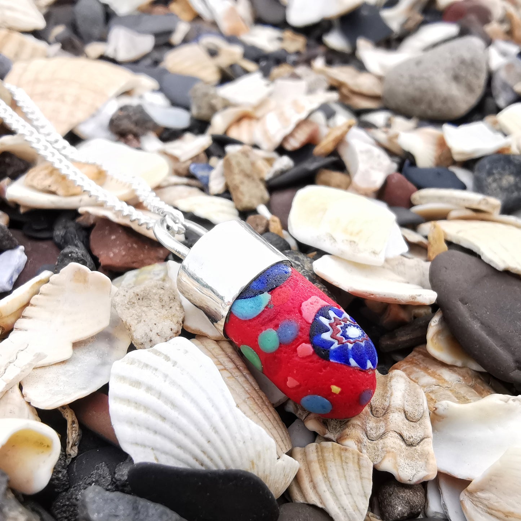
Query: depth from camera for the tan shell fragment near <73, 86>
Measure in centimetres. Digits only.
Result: 12.3
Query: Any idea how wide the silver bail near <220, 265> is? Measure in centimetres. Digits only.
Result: 1.3
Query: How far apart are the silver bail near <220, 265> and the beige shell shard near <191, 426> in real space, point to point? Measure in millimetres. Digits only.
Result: 19
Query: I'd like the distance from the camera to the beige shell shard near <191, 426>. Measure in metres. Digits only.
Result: 0.077
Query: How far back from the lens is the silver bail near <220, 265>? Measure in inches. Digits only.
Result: 3.3
